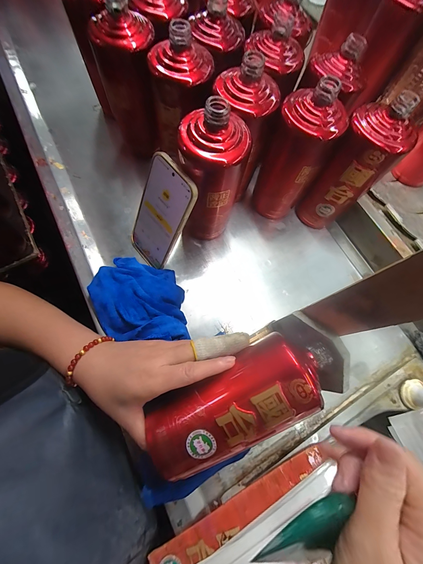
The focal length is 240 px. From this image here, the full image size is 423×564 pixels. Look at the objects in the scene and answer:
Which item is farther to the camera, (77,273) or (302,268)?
(302,268)

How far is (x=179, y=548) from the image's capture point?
26.4 cm

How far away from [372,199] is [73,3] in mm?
535

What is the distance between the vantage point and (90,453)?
0.738 ft

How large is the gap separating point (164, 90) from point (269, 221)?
0.251 meters

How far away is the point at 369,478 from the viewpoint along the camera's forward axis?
0.145 meters

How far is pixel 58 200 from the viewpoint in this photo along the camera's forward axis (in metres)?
0.392

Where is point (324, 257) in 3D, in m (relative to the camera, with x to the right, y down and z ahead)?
(0.196, -0.043, 0.410)

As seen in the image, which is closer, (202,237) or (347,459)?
(347,459)

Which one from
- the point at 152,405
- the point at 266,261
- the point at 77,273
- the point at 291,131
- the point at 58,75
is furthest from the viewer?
the point at 58,75

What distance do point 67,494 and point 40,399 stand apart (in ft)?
0.265

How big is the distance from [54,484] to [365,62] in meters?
0.679

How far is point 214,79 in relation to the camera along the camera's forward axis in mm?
284

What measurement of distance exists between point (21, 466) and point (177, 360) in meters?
0.139

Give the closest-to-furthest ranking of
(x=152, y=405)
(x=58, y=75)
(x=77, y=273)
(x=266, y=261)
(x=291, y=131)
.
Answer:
1. (x=152, y=405)
2. (x=291, y=131)
3. (x=77, y=273)
4. (x=266, y=261)
5. (x=58, y=75)

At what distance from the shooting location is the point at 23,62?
0.623 meters

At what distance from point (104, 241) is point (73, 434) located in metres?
0.270

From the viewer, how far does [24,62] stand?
2.059ft

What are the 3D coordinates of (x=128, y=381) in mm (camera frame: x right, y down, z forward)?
(-78, 94, 222)

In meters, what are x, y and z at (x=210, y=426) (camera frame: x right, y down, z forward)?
(-0.001, 0.131, 0.214)

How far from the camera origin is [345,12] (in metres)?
0.385

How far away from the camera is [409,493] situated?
0.140 meters

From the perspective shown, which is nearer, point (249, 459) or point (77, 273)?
point (249, 459)
